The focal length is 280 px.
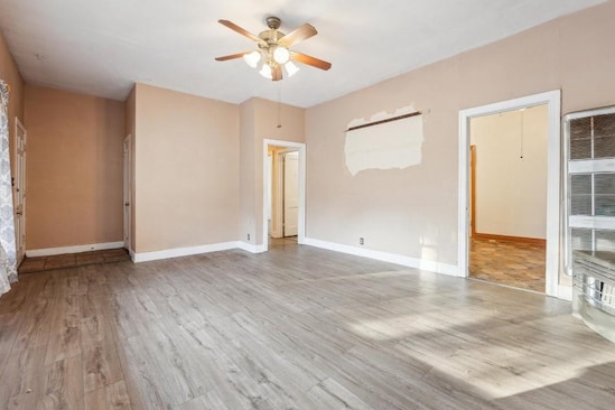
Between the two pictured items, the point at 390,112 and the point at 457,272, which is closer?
the point at 457,272

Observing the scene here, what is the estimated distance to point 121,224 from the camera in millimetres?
6021

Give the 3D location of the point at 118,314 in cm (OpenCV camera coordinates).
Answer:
(-178, 103, 289)

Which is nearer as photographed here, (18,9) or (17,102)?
(18,9)

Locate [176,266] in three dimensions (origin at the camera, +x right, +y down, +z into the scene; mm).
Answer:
(-1997, 930, 4588)

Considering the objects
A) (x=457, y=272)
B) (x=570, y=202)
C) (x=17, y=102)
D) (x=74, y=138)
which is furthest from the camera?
(x=74, y=138)

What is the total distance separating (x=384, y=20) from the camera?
9.40 ft

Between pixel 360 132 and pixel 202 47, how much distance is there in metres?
2.74

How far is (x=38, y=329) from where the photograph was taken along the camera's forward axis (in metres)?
2.61

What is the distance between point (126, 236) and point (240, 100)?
11.3 feet

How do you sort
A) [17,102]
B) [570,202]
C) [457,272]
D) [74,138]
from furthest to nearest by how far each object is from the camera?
1. [74,138]
2. [17,102]
3. [457,272]
4. [570,202]

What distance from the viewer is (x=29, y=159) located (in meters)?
5.12

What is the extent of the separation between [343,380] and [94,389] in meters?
1.47

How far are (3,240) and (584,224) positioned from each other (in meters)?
5.61

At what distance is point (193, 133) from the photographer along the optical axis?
17.5ft

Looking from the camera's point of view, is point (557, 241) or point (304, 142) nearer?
point (557, 241)

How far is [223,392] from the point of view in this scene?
68.5 inches

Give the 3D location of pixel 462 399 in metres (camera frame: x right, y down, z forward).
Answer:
(0.88, 1.09, 1.59)

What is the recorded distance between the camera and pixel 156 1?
2693 mm

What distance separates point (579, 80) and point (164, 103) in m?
5.72

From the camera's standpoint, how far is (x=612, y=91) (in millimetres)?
2465

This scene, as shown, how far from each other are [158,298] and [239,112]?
3885 mm

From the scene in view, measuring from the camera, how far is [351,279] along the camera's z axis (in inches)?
148
